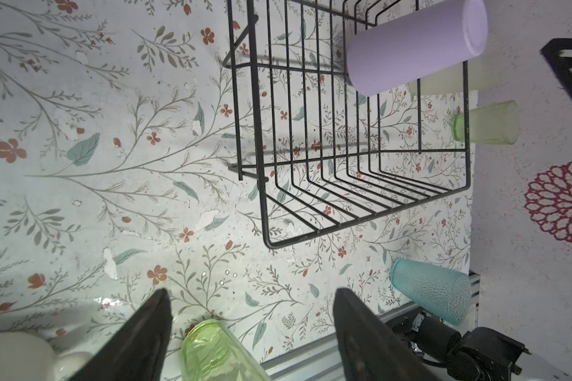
If a tool sweeps the pale green tumbler @ (x=215, y=358) rightward in the camera image, does the pale green tumbler @ (x=215, y=358) get closer to the frosted tumbler @ (x=437, y=287)? Answer: Yes.
For a person standing where the camera is and facing the same way, which hand, left or right, is farther from the frosted tumbler @ (x=437, y=287)? Answer: Left.
Suppose a radar at the camera lens pinged once. Would the echo off the frosted tumbler @ (x=437, y=287) arrive after the echo off the pale green tumbler @ (x=215, y=358)? Answer: Yes.
